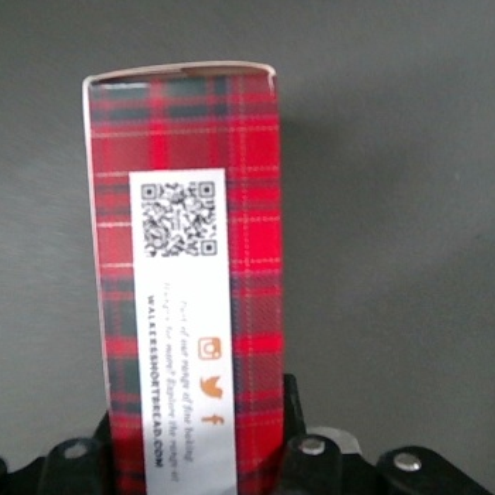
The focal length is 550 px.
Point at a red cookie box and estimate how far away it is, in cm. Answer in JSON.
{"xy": [191, 299], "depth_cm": 10.9}
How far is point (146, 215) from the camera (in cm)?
10.7
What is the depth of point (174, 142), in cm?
10.6
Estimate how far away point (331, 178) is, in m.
0.207
